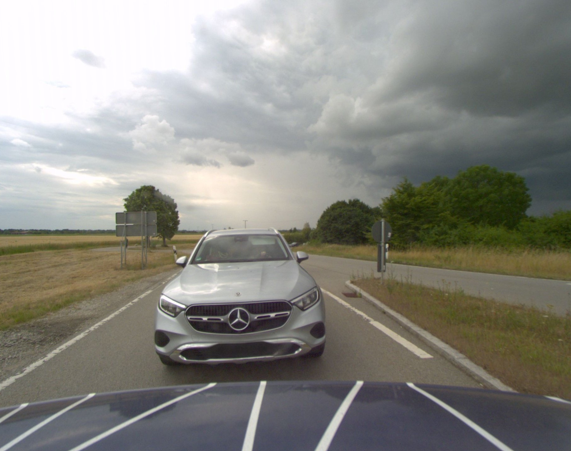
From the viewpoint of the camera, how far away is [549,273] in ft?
41.2

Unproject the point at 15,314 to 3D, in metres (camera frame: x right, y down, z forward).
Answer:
(-6.23, 2.05, 5.99)

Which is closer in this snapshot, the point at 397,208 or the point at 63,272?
the point at 63,272

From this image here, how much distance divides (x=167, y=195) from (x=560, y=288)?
144 feet

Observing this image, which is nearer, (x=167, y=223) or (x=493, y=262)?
(x=493, y=262)

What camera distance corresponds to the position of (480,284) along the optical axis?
9606 millimetres

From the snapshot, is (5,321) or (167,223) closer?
(5,321)

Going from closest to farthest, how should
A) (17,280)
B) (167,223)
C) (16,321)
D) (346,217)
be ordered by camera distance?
(16,321) < (17,280) < (167,223) < (346,217)

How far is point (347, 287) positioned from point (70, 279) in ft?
37.6

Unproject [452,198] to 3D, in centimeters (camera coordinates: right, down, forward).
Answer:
(1563, -245, 2854)

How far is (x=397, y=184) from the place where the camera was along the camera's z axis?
26238 millimetres

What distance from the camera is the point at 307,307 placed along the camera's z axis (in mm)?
2957

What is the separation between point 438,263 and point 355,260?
16.0 feet

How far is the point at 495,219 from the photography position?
2614 cm

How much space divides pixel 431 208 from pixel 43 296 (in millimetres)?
27996

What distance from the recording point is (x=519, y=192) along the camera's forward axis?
25738 millimetres

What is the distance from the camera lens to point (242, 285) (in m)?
3.16

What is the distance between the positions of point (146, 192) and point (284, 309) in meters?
38.5

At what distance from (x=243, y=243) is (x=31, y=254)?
2960cm

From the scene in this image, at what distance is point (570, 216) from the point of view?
20733 millimetres

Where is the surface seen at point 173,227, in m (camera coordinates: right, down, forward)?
(-17.31, 0.41, 42.62)

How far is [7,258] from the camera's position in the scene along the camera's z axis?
65.3 feet

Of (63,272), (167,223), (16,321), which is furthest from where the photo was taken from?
(167,223)
